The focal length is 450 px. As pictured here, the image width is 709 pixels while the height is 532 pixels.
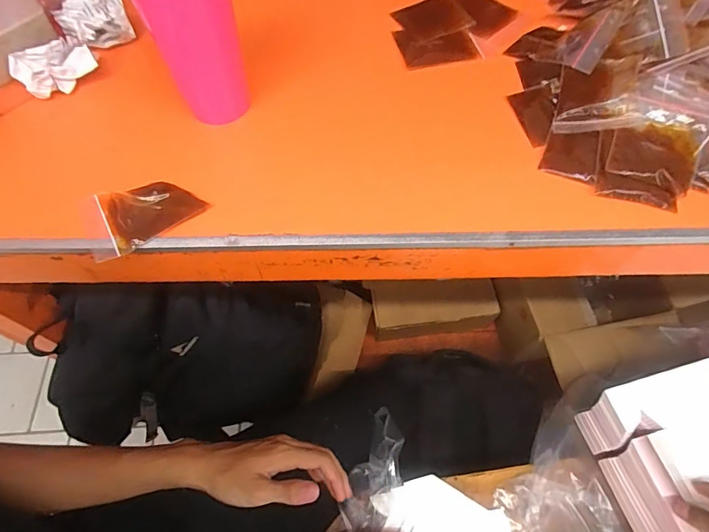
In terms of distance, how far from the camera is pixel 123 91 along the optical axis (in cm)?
46.5

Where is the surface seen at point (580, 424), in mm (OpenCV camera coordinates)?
(308, 217, 609)

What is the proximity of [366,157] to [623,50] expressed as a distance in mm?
278

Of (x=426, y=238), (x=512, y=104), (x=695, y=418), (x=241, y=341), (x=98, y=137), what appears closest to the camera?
(x=426, y=238)

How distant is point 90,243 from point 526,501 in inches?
22.63

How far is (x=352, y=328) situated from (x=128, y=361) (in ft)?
1.450

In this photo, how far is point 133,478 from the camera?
429mm

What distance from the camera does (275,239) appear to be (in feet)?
1.200

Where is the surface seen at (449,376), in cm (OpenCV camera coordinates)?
(16.1, 18.6, 75.1)

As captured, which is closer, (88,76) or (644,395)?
(88,76)

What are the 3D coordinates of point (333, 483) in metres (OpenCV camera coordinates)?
(-0.022, 0.221, 0.454)

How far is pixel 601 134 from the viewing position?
399 millimetres

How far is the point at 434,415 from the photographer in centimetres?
73.8

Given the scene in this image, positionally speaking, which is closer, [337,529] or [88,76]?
[88,76]

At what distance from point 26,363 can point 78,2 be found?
1.083m

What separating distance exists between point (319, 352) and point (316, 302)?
0.101m

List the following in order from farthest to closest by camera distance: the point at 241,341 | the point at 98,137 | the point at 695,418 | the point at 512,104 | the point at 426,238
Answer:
the point at 241,341, the point at 695,418, the point at 98,137, the point at 512,104, the point at 426,238

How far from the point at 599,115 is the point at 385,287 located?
22.90 inches

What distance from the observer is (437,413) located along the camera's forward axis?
0.739 metres

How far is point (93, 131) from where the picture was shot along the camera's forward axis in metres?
0.476

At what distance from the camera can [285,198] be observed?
1.825 feet

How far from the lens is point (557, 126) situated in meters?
0.412

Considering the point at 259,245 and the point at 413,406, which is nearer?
the point at 259,245
